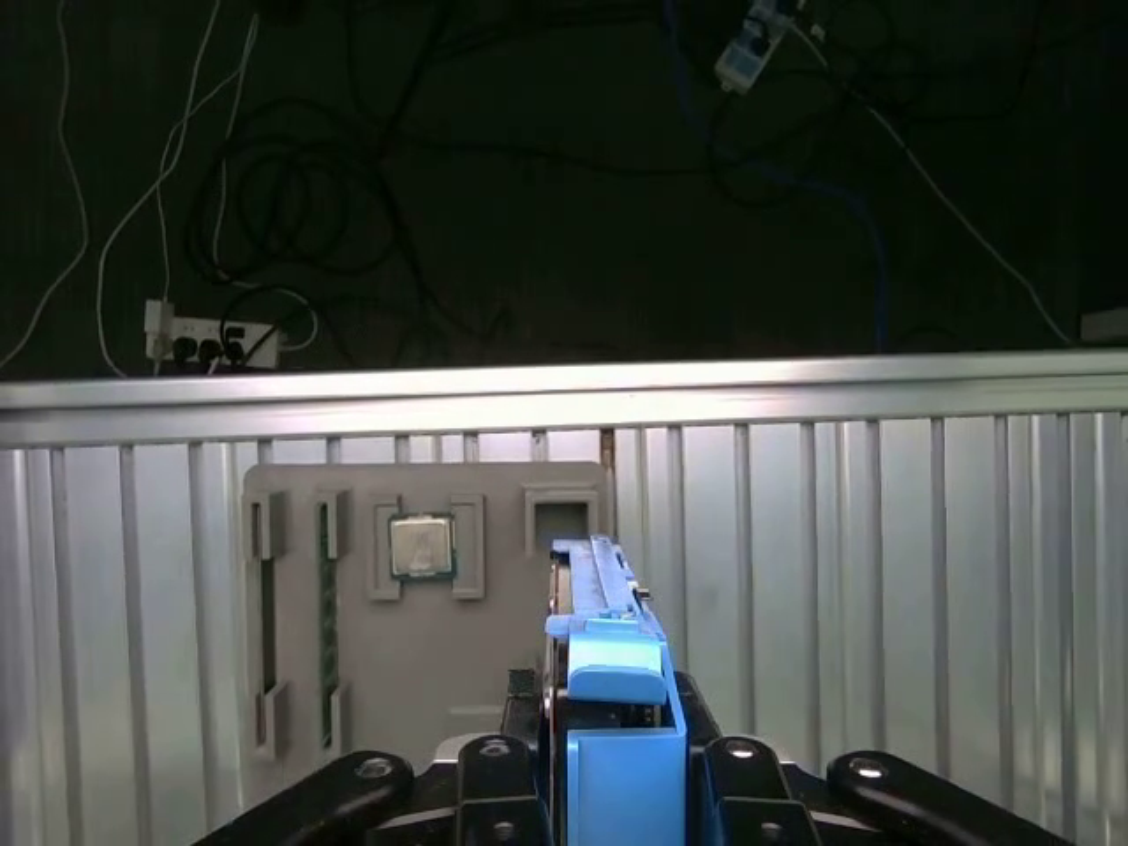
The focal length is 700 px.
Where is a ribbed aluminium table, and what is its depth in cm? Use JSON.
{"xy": [882, 564], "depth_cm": 41.6}
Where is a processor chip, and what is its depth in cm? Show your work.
Location: (425, 549)
Opposite edges: (390, 545), (452, 545)
Apparent span = 452 - 390 = 62 px
Physical span ≈ 3.4 cm
Distance = focal length * physical span / apparent span = 700 * 3.4 / 62 = 38.4 cm
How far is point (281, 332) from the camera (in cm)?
120.9
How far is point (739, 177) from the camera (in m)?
1.24
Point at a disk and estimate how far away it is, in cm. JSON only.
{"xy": [598, 608], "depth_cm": 15.9}
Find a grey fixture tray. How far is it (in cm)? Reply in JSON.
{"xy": [355, 637], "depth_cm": 39.4}
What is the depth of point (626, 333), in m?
1.23
